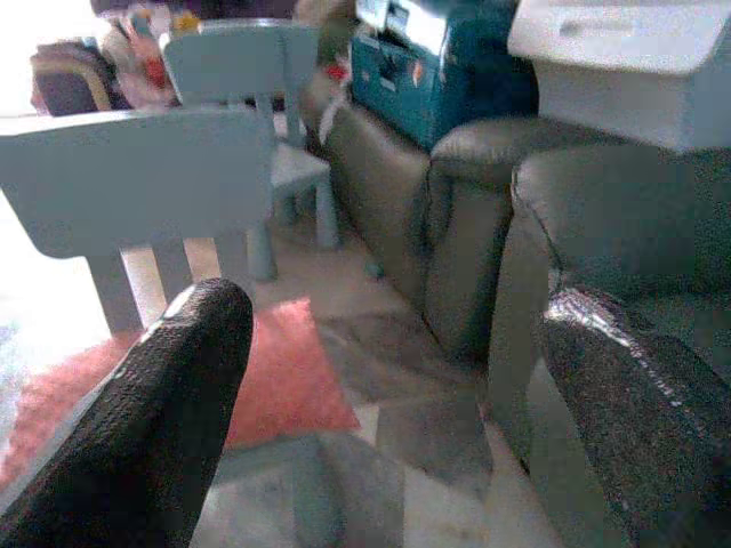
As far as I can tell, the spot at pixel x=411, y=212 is 1.010 m from the camera.
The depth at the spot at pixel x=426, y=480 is 0.902 m.
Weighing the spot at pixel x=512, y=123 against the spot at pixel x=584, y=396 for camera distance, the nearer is the spot at pixel x=584, y=396.
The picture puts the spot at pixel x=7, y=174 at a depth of 0.604 m.
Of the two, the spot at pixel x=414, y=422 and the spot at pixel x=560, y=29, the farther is the spot at pixel x=414, y=422.
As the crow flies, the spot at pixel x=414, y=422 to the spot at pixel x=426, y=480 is 0.130 m.
